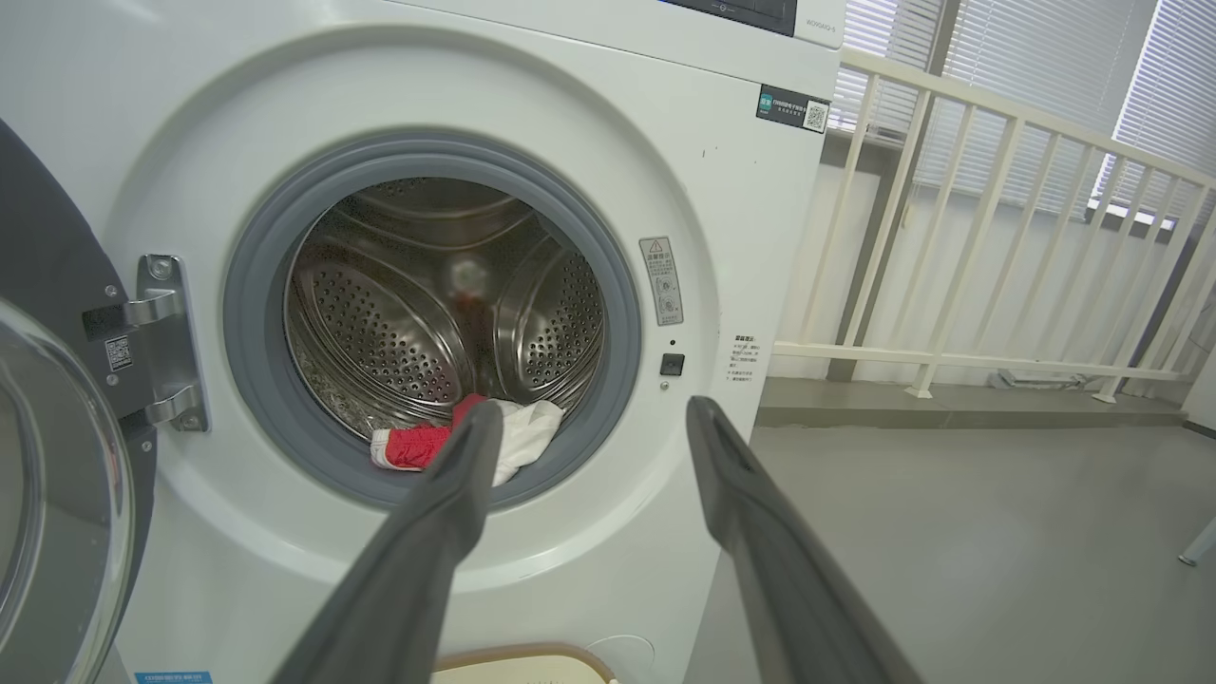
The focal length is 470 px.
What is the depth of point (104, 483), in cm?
21.4
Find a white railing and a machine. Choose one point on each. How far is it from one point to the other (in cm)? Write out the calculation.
White railing: at (1099, 357), depth ~ 204.5 cm
Machine: at (424, 200), depth ~ 66.6 cm
Offset in the image plane ~ 253.4 cm
Depth offset = 204.5 - 66.6 = 137.9 cm
Total distance = sqrt(offset in the image plane**2 + depth offset**2) = sqrt(253.4**2 + 137.9**2) = 288.5 cm
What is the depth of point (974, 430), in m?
1.707
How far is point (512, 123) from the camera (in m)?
0.348
